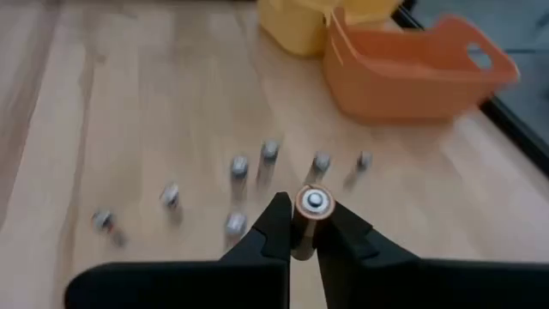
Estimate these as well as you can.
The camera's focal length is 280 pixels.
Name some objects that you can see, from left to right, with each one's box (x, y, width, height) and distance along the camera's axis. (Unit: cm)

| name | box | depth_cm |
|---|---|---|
| yellow plastic basket | [257, 0, 144, 56] | 35.0 |
| orange plastic basket | [323, 8, 196, 115] | 28.2 |

